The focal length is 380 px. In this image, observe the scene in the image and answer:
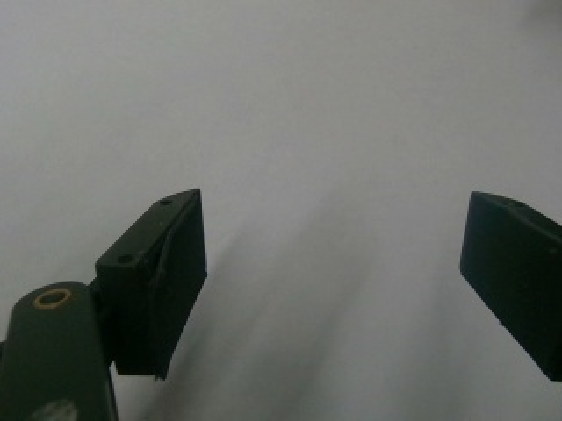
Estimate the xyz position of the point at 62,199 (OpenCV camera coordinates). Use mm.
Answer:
(-73, -4, 128)

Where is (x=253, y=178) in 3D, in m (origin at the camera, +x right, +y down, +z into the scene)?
(-0.010, -0.012, 0.143)

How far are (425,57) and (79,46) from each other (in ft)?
0.522

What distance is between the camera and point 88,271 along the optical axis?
0.120 meters

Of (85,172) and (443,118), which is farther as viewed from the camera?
(443,118)

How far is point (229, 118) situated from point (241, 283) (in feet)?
0.221

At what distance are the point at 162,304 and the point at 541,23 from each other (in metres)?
0.267

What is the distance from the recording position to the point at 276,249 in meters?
0.132

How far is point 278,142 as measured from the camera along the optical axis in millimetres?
152

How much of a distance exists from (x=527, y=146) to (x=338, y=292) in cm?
12.2

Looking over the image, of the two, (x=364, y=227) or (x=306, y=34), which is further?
(x=306, y=34)

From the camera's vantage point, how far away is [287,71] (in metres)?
0.169

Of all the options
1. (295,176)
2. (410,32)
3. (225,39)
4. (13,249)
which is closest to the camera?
(13,249)

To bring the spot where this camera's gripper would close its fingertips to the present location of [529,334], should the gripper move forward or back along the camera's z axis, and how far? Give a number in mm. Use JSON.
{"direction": "back", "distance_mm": 36}

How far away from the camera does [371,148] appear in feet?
0.519

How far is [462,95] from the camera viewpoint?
7.16 inches

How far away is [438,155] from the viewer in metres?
0.163

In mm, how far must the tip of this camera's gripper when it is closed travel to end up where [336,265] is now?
25

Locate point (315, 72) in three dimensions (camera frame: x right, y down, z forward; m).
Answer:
(0.016, -0.062, 0.172)

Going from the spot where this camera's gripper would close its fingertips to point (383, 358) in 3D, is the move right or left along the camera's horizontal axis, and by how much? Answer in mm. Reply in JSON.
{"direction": "right", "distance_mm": 19}

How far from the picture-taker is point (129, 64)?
15.7 cm

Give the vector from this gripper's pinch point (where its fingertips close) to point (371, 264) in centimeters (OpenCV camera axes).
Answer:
(1.8, 1.3, 2.3)

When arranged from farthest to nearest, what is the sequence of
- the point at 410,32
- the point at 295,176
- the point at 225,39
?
the point at 410,32 > the point at 225,39 > the point at 295,176

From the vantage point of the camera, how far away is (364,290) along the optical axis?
131mm

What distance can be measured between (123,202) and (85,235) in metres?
0.016

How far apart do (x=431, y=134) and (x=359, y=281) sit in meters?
0.079

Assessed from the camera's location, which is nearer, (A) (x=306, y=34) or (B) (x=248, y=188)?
(B) (x=248, y=188)
